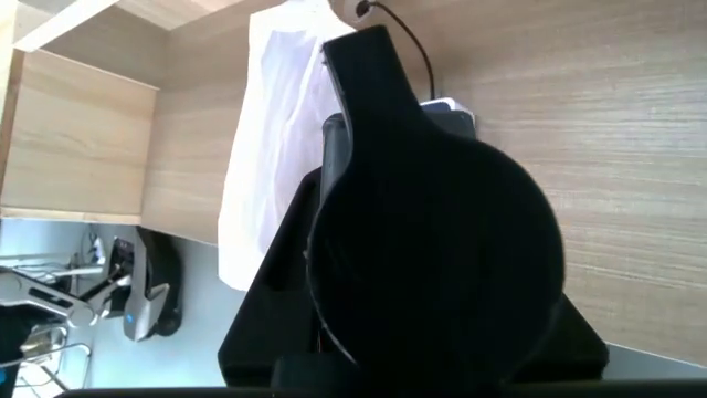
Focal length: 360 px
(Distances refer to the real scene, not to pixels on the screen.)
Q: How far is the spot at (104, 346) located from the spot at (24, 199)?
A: 222.0 cm
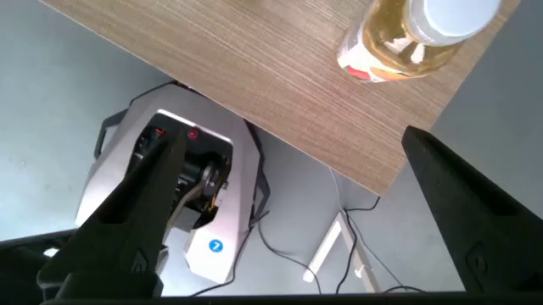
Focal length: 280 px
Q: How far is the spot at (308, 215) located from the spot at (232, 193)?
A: 41.2 cm
